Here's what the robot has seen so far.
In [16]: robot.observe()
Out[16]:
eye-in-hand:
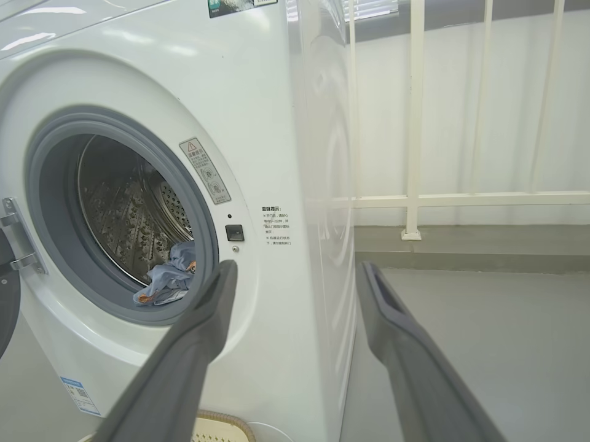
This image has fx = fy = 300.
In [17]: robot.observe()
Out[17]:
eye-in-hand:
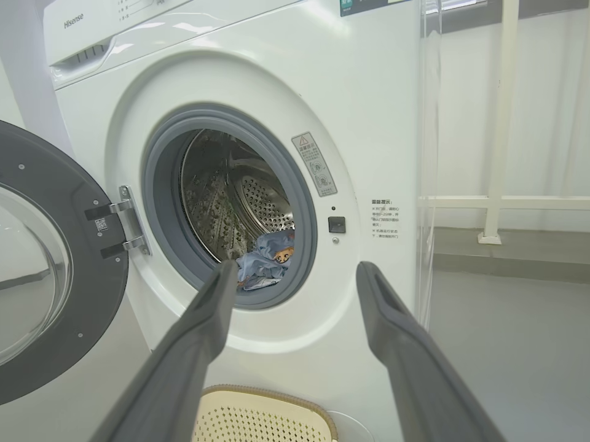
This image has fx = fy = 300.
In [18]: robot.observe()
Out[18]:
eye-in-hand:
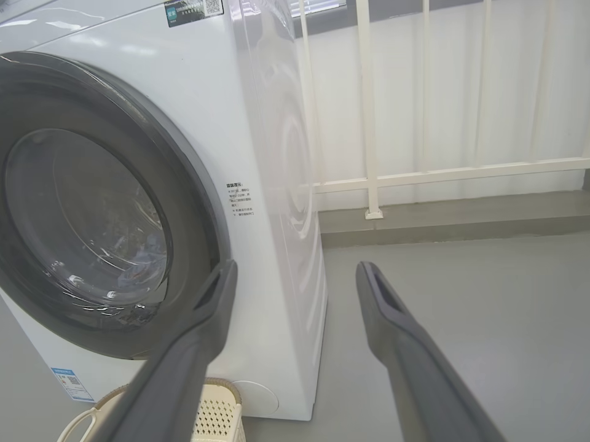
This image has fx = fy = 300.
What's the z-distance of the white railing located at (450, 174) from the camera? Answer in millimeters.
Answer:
1214
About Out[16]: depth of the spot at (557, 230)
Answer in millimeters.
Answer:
1128
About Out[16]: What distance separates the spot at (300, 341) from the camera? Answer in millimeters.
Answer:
379
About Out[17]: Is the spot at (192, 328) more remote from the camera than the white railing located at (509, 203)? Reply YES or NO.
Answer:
NO
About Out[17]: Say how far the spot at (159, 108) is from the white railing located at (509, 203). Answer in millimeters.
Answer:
1143
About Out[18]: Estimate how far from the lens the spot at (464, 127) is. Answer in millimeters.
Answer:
1196
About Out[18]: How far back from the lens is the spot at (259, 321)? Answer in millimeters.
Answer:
469
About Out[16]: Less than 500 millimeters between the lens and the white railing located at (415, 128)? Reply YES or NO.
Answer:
NO
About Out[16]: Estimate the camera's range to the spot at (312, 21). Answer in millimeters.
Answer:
327
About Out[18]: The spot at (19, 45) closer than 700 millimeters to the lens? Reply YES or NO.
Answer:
YES
